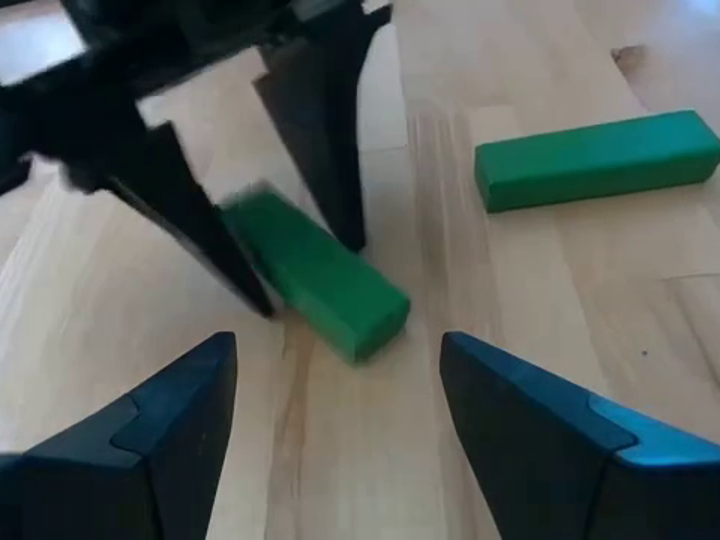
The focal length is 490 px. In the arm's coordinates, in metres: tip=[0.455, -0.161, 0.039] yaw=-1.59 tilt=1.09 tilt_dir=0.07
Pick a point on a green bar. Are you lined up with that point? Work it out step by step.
Green bar: pixel (662, 150)
Going straight down, the gripper lands at: (351, 437)
Error right in the picture: about 0.114 m
Error up in the picture: about 0.081 m
Picture right, in the arm's axes = (cos(yaw), sin(yaw)) = (cos(-1.59), sin(-1.59)) = (-0.019, -1.000)
Picture up, in the arm's axes = (-sin(yaw), cos(yaw)) = (1.000, -0.019)
Move = error right * picture right + error up * picture up = 0.114 * (-0.019, -1.000) + 0.081 * (1.000, -0.019) = (0.079, -0.116) m
Goal = tip + move = (0.455, -0.161) + (0.079, -0.116) = (0.534, -0.277) m
Distance to move = sqrt(0.079^2 + (-0.116)^2) = 0.140 m
Lined up (within 0.02 m)? 0.140 >= 0.02, so no
